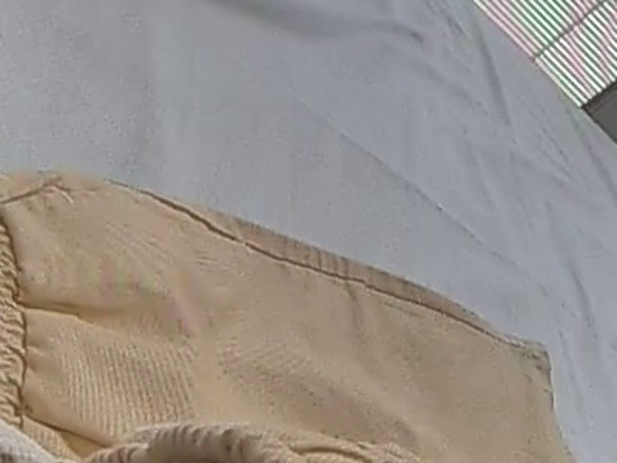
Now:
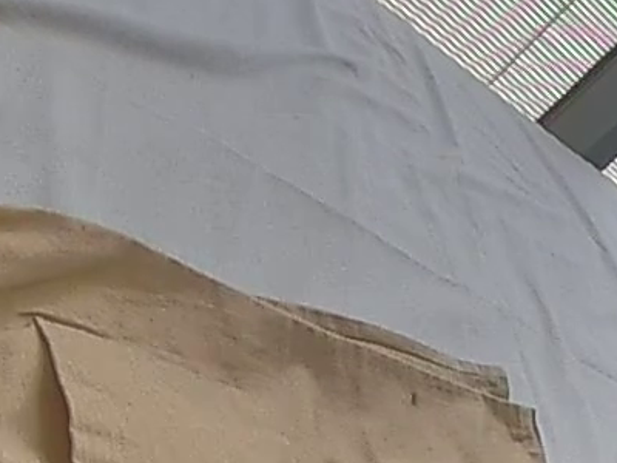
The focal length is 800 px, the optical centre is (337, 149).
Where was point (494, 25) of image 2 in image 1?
[535, 6]
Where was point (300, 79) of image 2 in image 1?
[368, 45]
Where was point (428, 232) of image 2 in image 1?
[480, 206]
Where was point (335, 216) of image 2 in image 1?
[398, 182]
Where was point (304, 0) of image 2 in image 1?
out of view
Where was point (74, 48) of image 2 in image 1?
out of view
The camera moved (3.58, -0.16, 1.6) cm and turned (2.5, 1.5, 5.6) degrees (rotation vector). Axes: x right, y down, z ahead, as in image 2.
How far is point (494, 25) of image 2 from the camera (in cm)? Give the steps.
Same point in image 1: (535, 6)
Lens distortion: small
Without the rotation = (535, 6) rotated by (-2.5, -1.5, -5.6) degrees = (499, 25)
Disparity in x = 499 - 494 = 5 px, too small to triangulate
Depth ≈ 142.7 cm
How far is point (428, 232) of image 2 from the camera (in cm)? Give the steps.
Same point in image 1: (480, 206)
Lens distortion: small
Without the rotation = (480, 206) rotated by (-2.5, -1.5, -5.6) degrees = (466, 228)
Disparity in x = 466 - 428 = 38 px
Pixels from centre = 466 - 337 = 129 px
Depth = (focal length × move right - pixels from centre × move ahead) / disparity = (800 × 3.58 - 129 × 1.6) / 38 = (2864 - 206.4) / 38 = 2657.6 / 38 = 69.9 cm
